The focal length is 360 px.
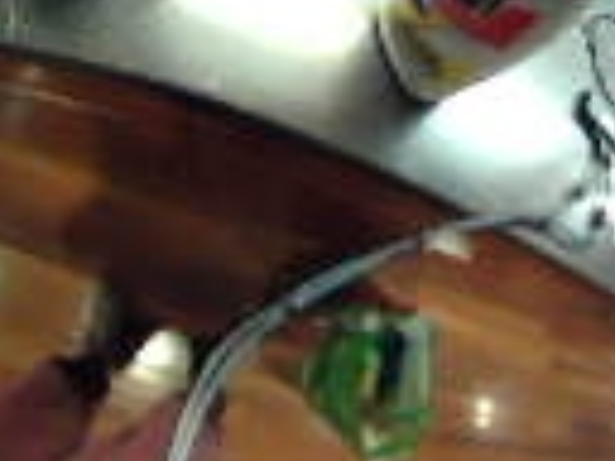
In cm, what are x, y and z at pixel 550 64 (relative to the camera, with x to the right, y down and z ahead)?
(26.2, -18.3, 33.1)

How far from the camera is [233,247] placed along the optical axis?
1269 mm

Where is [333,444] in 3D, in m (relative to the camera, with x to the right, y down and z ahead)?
(0.127, 0.917, 1.408)

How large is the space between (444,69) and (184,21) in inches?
7.30

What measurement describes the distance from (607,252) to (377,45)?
31.8 cm

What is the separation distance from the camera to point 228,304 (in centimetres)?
126.5

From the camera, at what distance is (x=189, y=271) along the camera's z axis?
4.067ft

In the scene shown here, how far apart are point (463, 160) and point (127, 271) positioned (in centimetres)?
120.7

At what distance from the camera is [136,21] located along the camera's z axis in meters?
0.23

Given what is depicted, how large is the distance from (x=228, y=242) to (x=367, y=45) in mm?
1063

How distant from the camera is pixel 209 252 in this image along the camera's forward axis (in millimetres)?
1253

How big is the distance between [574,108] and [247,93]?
1.139ft

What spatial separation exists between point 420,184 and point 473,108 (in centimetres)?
9.5

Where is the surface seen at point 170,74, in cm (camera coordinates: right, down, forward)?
(-9.2, -11.0, 23.1)

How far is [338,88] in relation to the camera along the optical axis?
0.859ft

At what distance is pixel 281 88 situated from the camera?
0.25 meters

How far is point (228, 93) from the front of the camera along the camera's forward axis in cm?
24.0

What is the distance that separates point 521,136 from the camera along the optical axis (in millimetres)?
309
